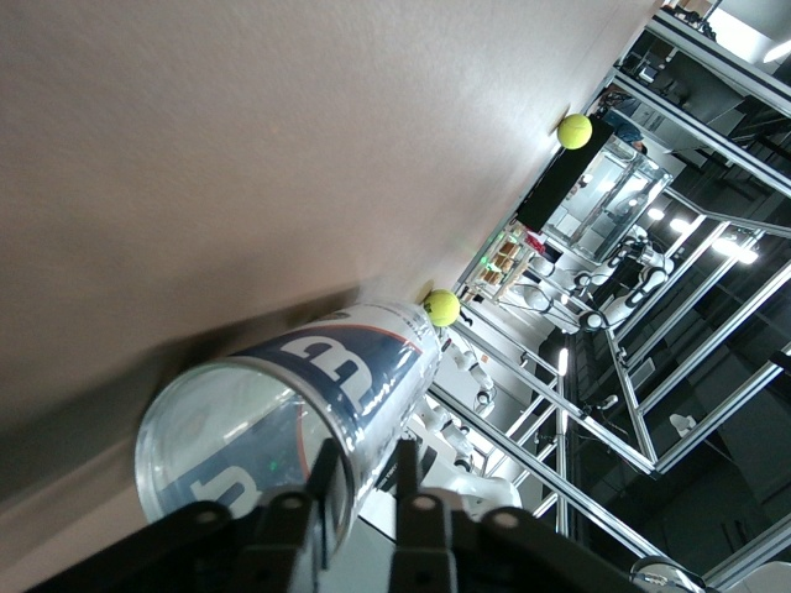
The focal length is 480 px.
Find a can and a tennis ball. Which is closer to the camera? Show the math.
Can: at (235, 431), depth ≈ 19.6 cm
Tennis ball: at (575, 130), depth ≈ 93.4 cm
Compare the depths: 19.6 < 93.4
Closer to the camera: can
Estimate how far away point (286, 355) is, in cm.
16.1
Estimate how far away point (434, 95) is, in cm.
19.7
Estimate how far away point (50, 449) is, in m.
0.116
